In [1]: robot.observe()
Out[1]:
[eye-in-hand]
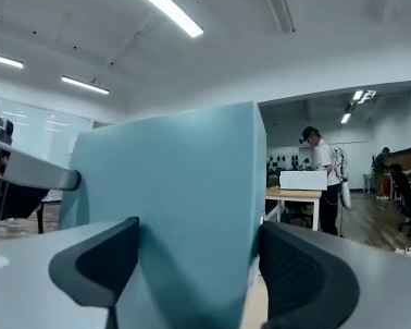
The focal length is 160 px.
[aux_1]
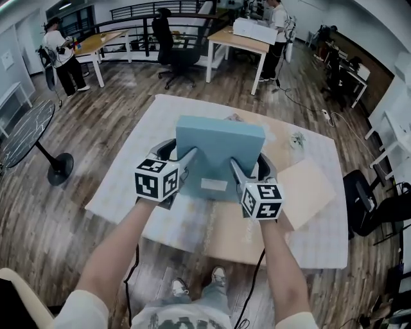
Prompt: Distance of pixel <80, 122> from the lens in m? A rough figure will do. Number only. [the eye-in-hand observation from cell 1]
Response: 4.0

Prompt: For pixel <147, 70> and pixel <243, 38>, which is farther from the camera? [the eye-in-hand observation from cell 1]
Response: pixel <147, 70>

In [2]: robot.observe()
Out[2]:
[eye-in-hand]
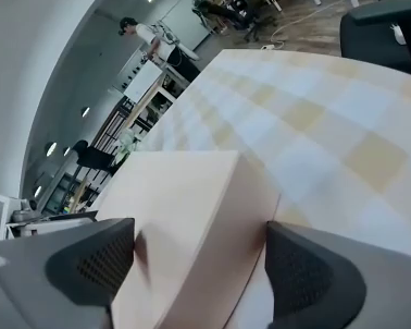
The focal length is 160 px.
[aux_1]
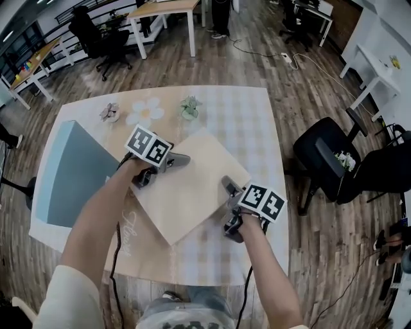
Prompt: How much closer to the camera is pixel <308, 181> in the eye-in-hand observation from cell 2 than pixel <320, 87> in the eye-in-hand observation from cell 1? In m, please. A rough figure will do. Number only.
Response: 1.8

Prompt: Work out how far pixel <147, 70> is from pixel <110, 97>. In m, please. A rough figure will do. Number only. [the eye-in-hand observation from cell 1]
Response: 1.7

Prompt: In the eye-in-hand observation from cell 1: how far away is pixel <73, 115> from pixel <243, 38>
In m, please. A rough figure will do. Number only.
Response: 4.9

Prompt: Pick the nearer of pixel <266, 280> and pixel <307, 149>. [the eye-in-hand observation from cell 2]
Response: pixel <266, 280>

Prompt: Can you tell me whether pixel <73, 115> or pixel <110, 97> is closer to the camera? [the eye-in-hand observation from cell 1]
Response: pixel <73, 115>

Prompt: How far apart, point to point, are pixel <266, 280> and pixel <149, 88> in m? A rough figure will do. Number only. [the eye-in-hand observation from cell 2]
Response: 2.3

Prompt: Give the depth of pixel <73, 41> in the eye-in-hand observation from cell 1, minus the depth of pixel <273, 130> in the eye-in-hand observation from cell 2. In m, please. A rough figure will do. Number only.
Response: 2.3

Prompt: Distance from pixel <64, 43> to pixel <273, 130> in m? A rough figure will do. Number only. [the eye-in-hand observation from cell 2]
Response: 2.8

